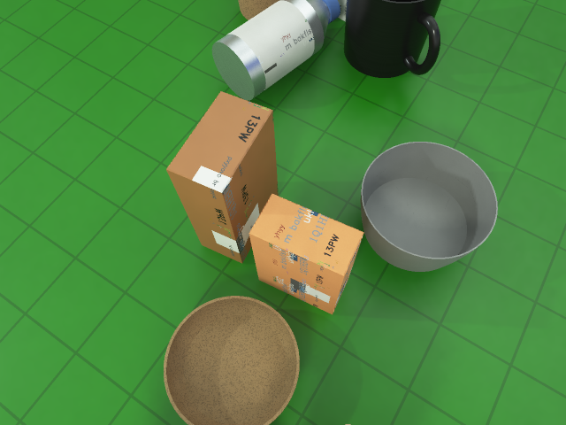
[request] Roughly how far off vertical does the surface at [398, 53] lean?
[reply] 3°
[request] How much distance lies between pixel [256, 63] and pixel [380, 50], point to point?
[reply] 124mm
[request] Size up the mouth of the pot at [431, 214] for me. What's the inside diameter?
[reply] 103mm
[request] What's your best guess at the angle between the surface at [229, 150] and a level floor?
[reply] 0°
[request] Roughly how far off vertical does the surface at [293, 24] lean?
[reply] 59°
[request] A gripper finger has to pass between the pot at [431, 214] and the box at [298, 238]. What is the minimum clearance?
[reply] 27mm
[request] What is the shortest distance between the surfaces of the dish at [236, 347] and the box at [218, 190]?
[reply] 36mm
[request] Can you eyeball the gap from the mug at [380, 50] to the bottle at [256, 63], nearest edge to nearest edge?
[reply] 9mm
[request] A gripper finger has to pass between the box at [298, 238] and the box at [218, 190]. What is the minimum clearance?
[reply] 19mm
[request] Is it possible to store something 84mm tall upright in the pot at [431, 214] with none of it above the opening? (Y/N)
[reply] N
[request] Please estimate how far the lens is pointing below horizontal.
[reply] 63°
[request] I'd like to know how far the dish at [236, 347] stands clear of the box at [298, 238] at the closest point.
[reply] 21mm
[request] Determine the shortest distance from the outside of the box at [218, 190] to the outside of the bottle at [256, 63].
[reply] 85mm
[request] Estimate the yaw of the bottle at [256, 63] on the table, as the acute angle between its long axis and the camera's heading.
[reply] 49°
